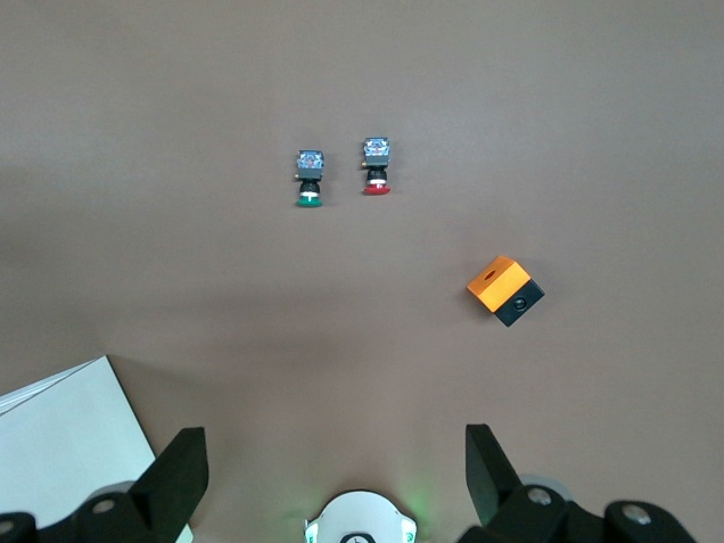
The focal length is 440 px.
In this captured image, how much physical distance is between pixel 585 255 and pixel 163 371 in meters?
0.696

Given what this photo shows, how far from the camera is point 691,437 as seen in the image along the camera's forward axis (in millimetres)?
726

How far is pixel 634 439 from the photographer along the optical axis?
728mm

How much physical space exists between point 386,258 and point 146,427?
486mm

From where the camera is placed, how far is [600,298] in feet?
2.260

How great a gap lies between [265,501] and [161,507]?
72.6 cm

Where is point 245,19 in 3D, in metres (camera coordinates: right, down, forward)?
(-0.167, -0.360, 0.627)

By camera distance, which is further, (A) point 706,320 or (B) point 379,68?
(A) point 706,320

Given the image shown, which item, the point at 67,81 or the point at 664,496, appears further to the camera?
the point at 664,496

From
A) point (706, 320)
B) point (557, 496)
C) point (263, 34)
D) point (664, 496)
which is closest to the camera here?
point (557, 496)

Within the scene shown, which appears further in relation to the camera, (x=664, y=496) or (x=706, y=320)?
(x=664, y=496)

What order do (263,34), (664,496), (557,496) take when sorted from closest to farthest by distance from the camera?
(557,496)
(263,34)
(664,496)

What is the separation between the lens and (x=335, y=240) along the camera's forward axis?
678 mm

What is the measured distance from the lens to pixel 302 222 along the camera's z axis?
2.213 feet

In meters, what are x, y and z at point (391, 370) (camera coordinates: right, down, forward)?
(0.047, 0.160, 0.712)

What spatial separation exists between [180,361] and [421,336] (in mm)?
391

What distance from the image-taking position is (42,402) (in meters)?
0.547

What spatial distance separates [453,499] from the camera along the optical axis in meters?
0.750

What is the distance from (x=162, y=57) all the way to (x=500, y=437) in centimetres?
79.1

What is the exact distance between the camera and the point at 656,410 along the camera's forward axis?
0.719m

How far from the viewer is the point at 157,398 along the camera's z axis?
721mm

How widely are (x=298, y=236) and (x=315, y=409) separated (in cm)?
28.5

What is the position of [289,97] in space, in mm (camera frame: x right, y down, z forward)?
(-106, -255, 644)
